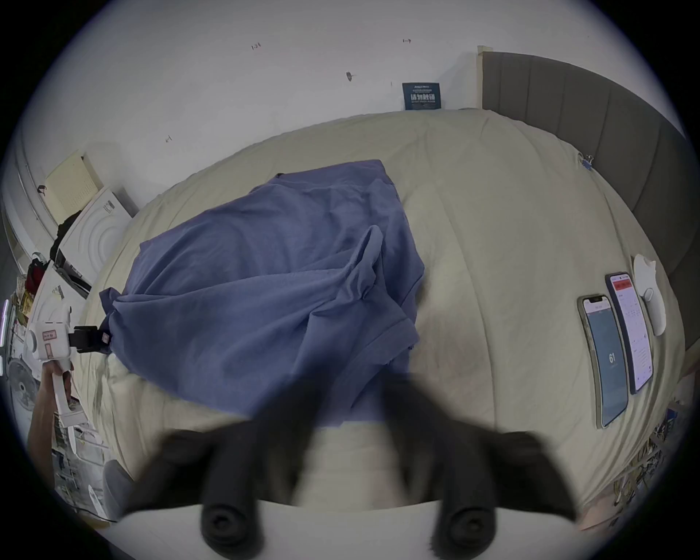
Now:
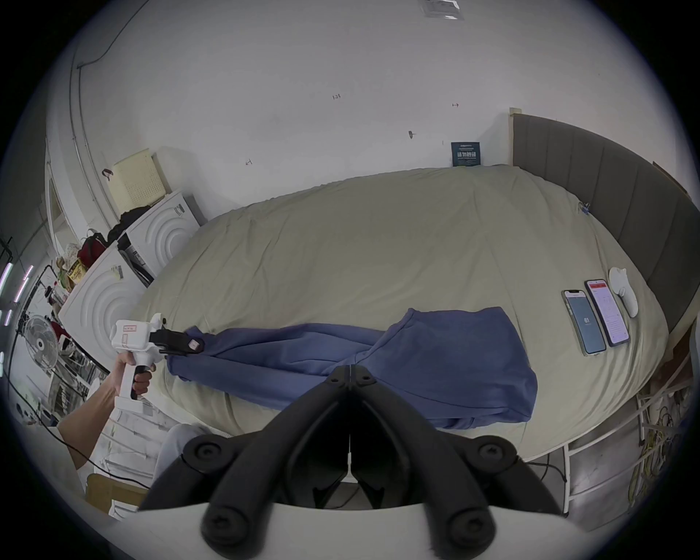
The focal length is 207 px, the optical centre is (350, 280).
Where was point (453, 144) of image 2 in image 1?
[405, 86]
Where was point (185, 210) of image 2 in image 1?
[115, 206]
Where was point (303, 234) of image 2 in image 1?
[189, 218]
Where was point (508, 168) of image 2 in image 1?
[477, 111]
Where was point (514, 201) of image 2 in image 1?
[487, 142]
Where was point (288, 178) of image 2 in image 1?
[209, 148]
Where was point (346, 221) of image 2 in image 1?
[237, 190]
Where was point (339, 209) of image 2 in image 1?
[240, 175]
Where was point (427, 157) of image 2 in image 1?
[372, 102]
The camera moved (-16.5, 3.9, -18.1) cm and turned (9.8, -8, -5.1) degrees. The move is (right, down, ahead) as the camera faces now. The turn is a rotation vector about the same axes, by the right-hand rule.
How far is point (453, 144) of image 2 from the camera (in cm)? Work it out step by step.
Match in image 1: (405, 86)
Lens distortion: too large to triangulate
Depth ~ 89.1 cm
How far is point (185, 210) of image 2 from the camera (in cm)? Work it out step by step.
Match in image 1: (115, 206)
Lens distortion: too large to triangulate
Depth ~ 115.0 cm
